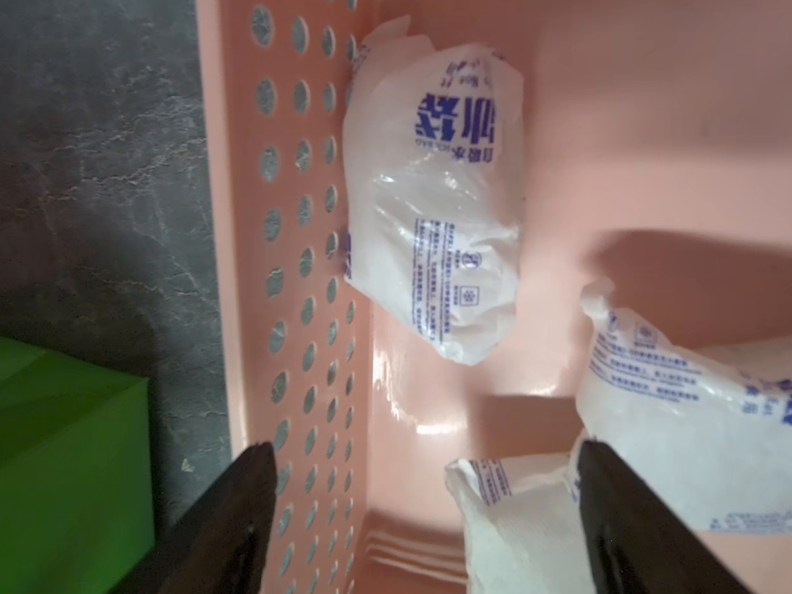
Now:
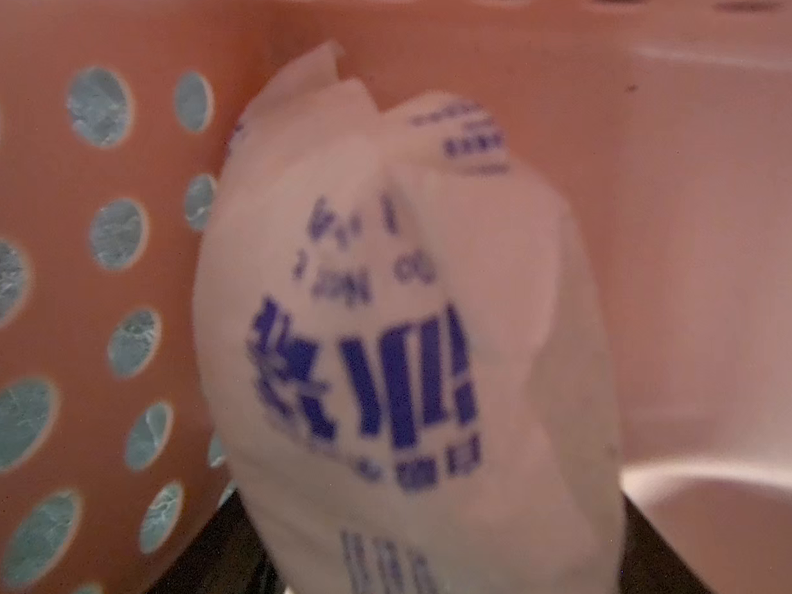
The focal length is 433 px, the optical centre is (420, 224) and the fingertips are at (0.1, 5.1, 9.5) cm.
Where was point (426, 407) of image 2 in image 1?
[482, 130]
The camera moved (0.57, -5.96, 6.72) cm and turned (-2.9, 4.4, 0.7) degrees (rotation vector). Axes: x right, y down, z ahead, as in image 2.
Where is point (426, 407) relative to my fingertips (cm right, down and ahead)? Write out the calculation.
In image 1: (482, 130)
Lens distortion: small, but non-square pixels can throw off triangulation
Depth ≈ 5.6 cm
Right of the camera ≈ 0.1 cm
Down from the camera ≈ 2.2 cm
Offset = (right, down, depth) − fingertips = (0.1, 2.2, 5.6) − (0.1, 5.1, 9.5) = (0.0, -2.9, -3.9) cm
Between the fingers? no
